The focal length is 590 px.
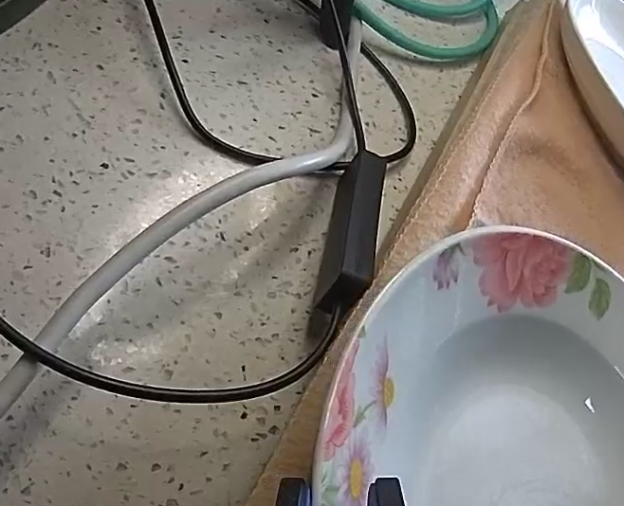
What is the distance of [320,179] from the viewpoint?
23.4cm

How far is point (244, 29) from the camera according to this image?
0.254 m

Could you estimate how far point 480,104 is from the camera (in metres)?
0.235

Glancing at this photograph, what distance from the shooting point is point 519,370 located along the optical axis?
18.2 centimetres

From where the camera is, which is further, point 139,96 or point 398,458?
point 139,96

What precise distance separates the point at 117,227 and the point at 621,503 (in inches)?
8.13

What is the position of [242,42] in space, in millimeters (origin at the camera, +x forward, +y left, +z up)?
(250, 32, 95)

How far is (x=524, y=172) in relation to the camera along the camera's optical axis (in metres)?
0.234

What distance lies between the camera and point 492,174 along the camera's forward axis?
0.731 ft

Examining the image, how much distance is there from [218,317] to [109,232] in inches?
1.87

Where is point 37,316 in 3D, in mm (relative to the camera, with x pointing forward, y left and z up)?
(169, 86, -17)

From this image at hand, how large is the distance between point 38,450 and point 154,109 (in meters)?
0.131

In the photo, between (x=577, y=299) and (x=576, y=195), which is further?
(x=576, y=195)

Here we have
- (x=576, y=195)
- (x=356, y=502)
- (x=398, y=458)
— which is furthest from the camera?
(x=576, y=195)

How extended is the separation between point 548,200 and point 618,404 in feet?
0.300

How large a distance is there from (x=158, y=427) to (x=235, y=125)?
121mm

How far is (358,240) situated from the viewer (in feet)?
0.633

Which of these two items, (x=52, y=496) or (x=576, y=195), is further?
(x=576, y=195)

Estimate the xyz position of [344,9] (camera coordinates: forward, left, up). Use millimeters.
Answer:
(257, -14, 115)

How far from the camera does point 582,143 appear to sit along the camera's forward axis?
264 millimetres

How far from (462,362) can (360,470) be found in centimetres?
5.6

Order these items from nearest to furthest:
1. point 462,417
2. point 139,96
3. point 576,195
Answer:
point 462,417, point 139,96, point 576,195

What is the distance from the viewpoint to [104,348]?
0.572 feet
